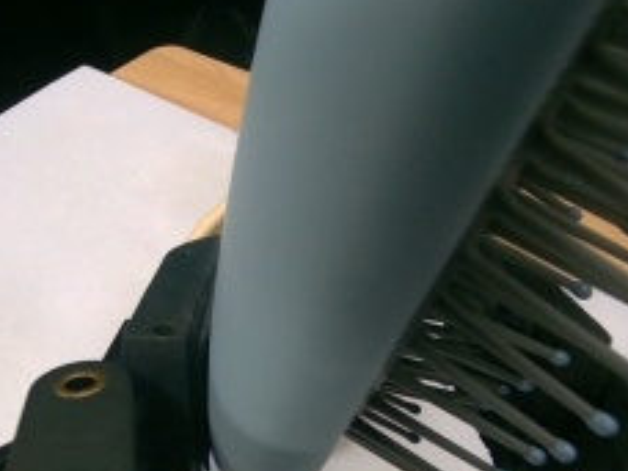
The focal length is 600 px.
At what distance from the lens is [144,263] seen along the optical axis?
0.388 metres

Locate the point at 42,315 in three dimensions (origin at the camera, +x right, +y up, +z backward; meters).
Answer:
(-0.167, -0.049, -0.360)

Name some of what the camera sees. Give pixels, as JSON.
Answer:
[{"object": "bristles", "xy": [560, 353]}]

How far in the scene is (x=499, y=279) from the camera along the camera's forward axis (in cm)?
6.9

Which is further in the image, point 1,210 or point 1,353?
point 1,210

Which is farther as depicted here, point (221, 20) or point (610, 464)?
point (221, 20)

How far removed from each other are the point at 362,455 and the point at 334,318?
9.82 inches

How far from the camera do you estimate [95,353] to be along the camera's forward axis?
0.337m

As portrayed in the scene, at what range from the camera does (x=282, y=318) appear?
0.063 meters

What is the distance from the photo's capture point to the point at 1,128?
505 mm

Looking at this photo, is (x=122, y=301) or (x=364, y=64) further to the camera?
(x=122, y=301)

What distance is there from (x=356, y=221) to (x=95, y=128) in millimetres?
491

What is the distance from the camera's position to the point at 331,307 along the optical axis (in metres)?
0.061

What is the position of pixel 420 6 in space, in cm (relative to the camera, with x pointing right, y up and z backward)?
(0.7, 1.6, -4.4)

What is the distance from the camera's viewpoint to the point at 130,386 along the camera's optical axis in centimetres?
7.0

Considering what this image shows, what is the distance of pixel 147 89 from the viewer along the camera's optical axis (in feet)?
1.887

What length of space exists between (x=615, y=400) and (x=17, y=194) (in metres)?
0.456

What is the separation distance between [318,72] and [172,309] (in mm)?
45
